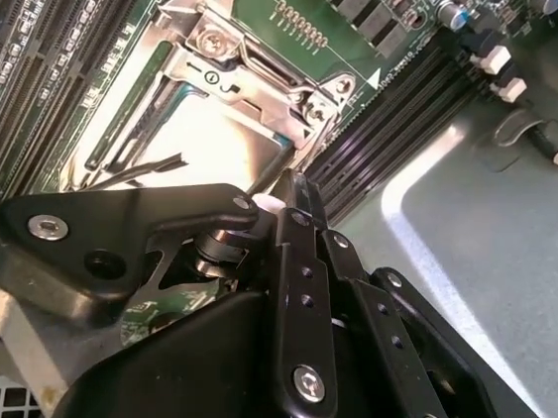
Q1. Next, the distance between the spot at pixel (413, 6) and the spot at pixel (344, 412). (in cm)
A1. 12 cm

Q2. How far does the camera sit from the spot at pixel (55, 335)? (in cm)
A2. 6 cm

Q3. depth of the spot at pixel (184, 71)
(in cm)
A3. 11 cm

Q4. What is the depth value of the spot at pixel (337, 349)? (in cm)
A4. 8 cm

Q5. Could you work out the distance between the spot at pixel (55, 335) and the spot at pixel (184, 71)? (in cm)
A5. 8 cm

